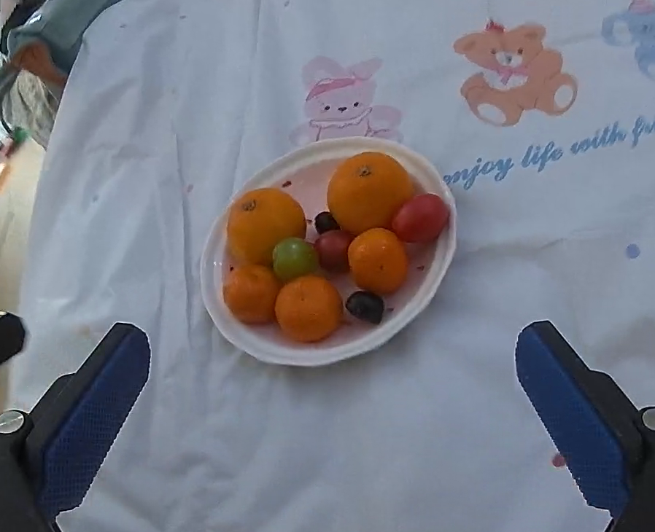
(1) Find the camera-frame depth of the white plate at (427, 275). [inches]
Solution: 11.4
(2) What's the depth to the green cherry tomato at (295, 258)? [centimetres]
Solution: 30.9
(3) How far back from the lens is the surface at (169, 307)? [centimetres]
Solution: 35.4
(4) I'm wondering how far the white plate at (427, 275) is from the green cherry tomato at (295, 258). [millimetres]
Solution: 90
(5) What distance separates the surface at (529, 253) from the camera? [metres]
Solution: 0.274
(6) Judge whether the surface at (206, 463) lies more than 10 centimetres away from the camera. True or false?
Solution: True
